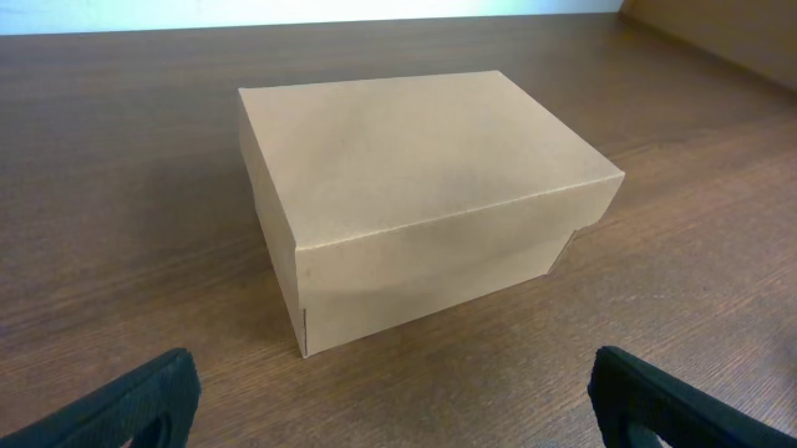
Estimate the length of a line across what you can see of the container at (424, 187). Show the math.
True size: about 15.8 cm
Opposite edges: (404, 78), (473, 297)
Size in pixels = sqrt((473 - 404)^2 + (297 - 78)^2) = 230 px
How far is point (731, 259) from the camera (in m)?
0.36
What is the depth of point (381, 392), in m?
0.23
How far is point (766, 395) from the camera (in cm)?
26.5
